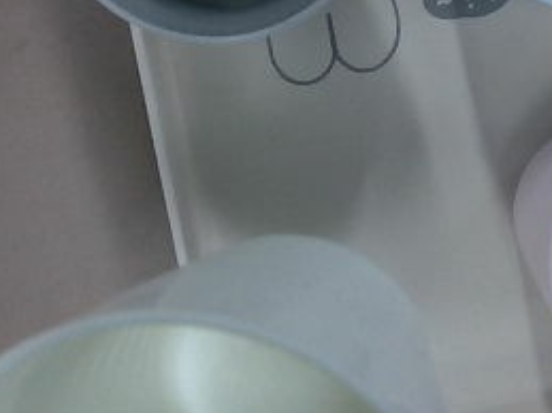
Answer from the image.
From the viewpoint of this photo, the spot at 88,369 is 19 centimetres away.
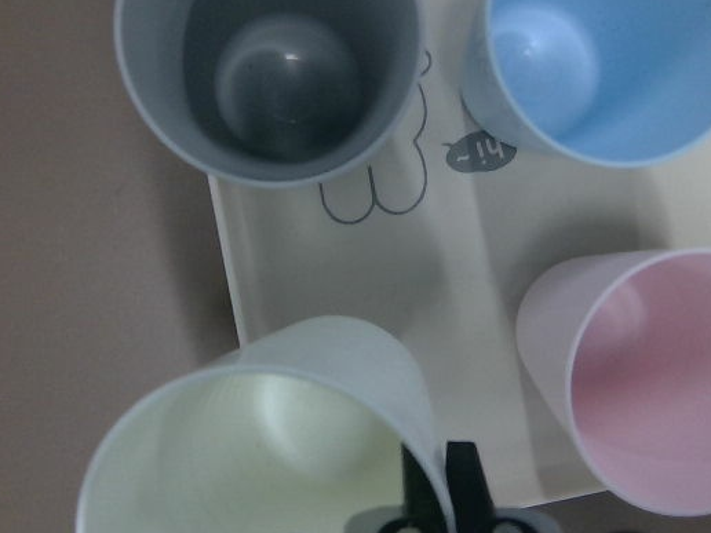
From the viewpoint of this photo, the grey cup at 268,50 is 23 centimetres away.
